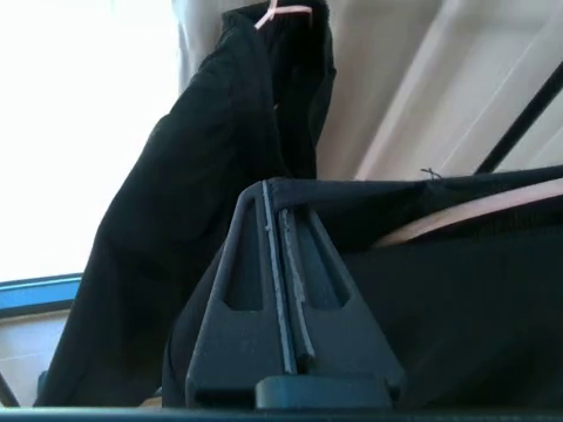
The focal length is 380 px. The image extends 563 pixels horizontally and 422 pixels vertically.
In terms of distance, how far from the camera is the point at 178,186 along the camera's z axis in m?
0.28

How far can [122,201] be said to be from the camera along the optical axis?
249 mm

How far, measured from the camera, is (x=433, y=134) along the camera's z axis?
0.81 meters

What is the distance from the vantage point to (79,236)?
3.208 ft

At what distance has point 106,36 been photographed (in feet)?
1.98

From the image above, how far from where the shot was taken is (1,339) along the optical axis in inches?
39.38

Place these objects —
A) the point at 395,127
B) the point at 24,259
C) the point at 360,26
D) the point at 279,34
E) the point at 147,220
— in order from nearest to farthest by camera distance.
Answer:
1. the point at 147,220
2. the point at 279,34
3. the point at 360,26
4. the point at 395,127
5. the point at 24,259

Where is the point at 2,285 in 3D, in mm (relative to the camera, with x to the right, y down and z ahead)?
(-811, 218, 1014)

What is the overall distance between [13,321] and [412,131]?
47.28 inches

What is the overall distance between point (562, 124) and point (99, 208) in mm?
1093

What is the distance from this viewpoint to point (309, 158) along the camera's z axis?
16.57 inches

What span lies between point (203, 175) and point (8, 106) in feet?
2.01

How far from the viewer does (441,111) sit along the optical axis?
0.77m

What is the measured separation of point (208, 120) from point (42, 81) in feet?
1.81

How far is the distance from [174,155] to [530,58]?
0.72 m

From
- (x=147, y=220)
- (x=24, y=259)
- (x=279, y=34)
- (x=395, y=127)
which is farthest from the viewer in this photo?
(x=24, y=259)

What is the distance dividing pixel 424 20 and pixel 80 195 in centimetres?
79.9

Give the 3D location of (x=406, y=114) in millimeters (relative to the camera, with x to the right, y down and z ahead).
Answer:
(238, -187, 755)

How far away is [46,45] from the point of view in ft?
1.96

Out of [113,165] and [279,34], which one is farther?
[113,165]

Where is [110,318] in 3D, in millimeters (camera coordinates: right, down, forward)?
(-137, 86, 290)

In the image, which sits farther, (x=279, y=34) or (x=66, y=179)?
(x=66, y=179)

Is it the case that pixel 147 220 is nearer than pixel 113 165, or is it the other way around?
pixel 147 220
